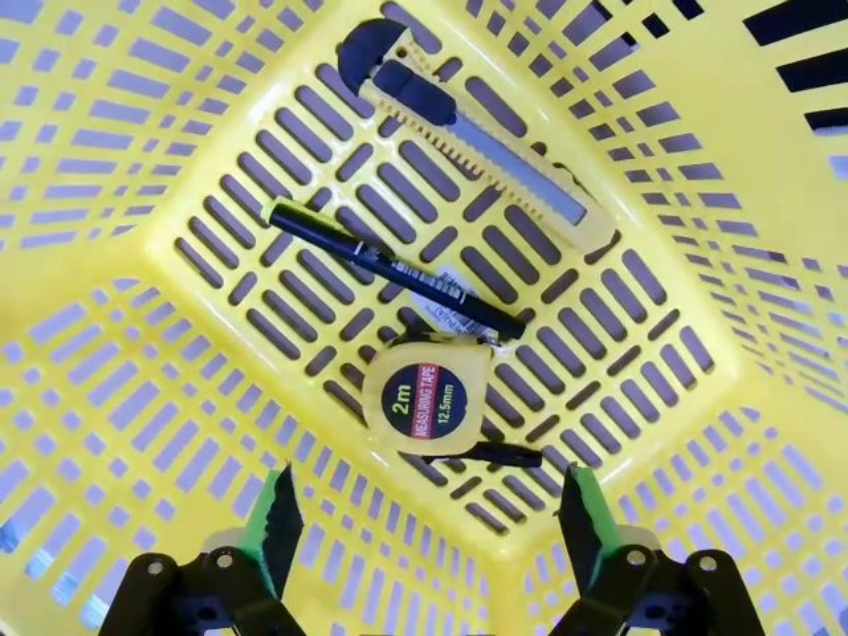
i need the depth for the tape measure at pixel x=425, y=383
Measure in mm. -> 215 millimetres
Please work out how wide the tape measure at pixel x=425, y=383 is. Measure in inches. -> 2.2 inches
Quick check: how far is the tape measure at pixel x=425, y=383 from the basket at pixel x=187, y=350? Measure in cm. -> 11.3 centimetres
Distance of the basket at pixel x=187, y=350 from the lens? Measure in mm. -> 207 millimetres
